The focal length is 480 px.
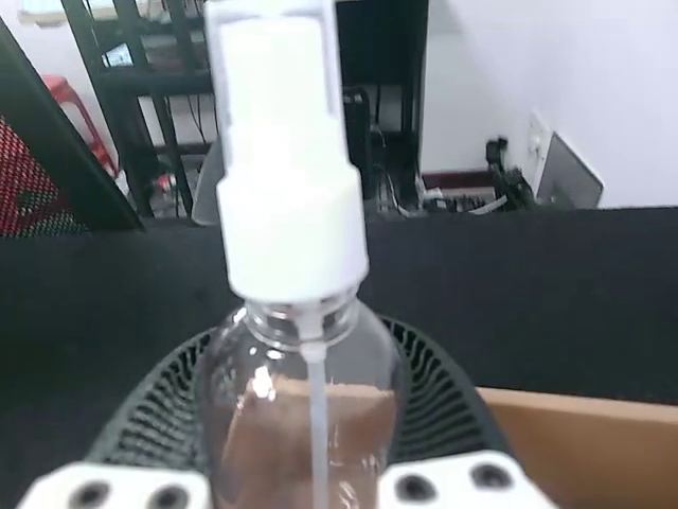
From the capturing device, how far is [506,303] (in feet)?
0.776

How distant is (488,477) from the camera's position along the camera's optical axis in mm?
79

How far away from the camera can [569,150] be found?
3.463 ft

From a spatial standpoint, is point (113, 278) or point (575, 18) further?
point (575, 18)

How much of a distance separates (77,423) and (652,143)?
87.0cm

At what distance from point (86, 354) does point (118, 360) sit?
19 mm

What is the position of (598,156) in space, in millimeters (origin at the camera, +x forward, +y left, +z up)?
(931, -510, 177)

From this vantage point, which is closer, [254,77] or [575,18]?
[254,77]

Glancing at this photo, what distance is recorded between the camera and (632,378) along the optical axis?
0.201 metres

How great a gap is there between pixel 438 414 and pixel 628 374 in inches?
6.05

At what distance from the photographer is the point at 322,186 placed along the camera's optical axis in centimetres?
8.5

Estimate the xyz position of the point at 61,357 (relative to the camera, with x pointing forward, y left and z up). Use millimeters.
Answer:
(243, 136, -55)

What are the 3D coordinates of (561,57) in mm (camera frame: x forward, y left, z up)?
(1072, -507, 422)

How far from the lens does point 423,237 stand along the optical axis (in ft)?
0.921

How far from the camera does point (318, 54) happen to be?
0.079 m

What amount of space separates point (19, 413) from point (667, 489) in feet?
0.867

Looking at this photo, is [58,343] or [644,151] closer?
[58,343]

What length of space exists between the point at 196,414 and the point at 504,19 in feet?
5.031

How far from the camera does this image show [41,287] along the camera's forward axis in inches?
11.20

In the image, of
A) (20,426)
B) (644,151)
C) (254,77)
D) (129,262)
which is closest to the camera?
(254,77)

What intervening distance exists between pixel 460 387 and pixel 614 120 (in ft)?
3.126

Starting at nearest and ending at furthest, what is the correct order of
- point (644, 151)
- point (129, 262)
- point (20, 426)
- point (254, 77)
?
point (254, 77)
point (20, 426)
point (129, 262)
point (644, 151)

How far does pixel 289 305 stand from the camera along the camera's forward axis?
90 millimetres
